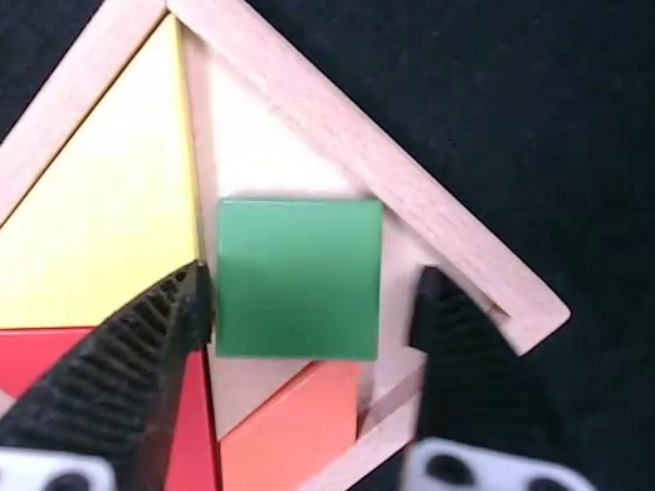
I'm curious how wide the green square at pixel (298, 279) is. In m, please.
approximately 0.036 metres
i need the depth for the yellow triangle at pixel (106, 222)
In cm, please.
approximately 13.1 centimetres
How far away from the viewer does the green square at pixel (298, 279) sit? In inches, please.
approximately 5.0 inches
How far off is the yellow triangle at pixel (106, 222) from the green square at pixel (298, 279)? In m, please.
approximately 0.046 metres
